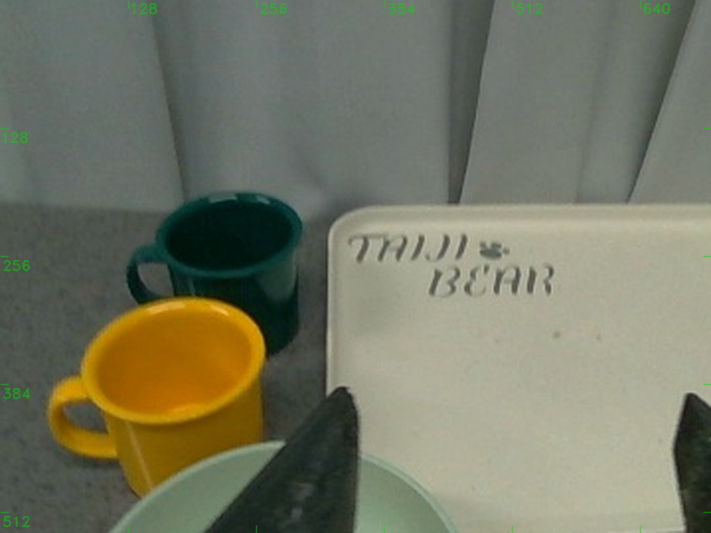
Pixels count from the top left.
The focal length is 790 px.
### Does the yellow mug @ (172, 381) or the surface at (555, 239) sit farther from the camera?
Between the yellow mug @ (172, 381) and the surface at (555, 239), the greater distance from the camera belongs to the surface at (555, 239).

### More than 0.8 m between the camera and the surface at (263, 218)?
nope

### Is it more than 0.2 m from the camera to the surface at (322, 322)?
yep

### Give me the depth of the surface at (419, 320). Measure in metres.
In camera coordinates, the surface at (419, 320) has a depth of 0.469 m.

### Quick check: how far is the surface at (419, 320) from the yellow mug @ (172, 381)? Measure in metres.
The straight-line distance between the surface at (419, 320) and the yellow mug @ (172, 381) is 0.154 m.

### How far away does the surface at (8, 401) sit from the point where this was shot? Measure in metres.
Judging by eye, the surface at (8, 401) is 0.425 m from the camera.

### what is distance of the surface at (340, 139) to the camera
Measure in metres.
In camera coordinates, the surface at (340, 139) has a depth of 0.522 m.

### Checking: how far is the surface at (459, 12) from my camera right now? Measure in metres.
Seen from the camera, the surface at (459, 12) lies at a depth of 0.474 m.

